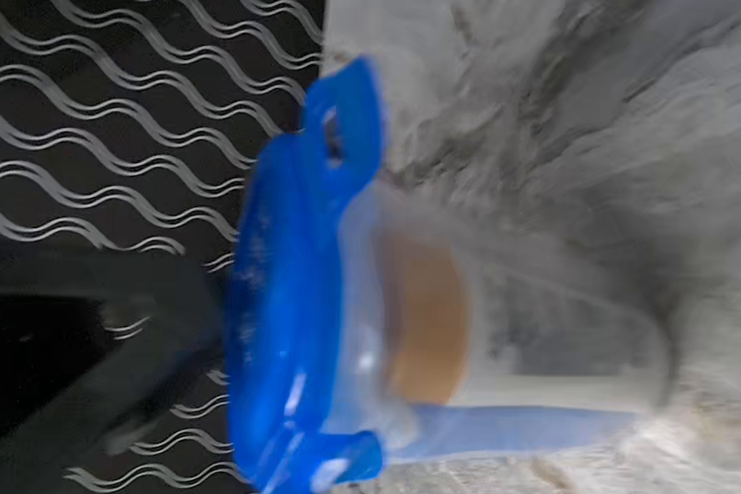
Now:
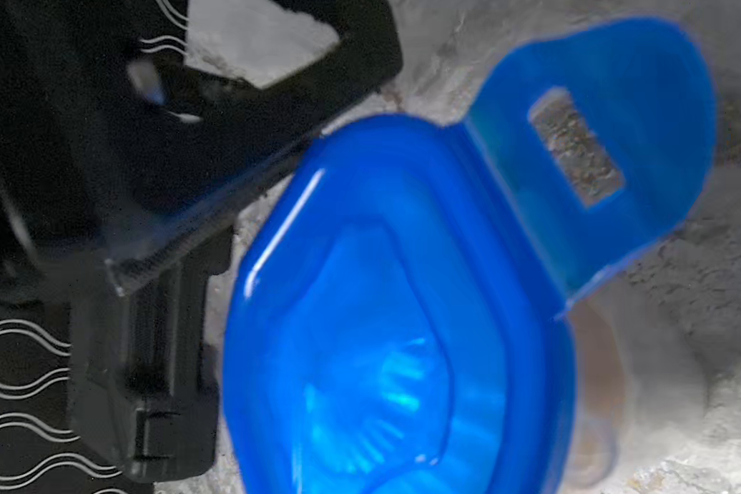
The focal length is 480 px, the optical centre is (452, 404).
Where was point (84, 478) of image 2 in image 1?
hidden
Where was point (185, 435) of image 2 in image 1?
hidden
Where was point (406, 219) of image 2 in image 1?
moved
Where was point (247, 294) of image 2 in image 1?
moved
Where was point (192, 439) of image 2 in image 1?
hidden
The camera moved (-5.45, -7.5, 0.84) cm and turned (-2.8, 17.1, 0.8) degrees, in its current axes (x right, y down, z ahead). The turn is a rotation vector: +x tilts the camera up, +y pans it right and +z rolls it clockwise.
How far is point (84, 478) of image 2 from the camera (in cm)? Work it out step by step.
Same point in image 1: hidden, so can't triangulate
Depth by eye ≈ 49.0 cm
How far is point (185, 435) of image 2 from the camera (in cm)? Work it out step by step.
Same point in image 1: hidden, so can't triangulate
Depth by eye ≈ 38.1 cm
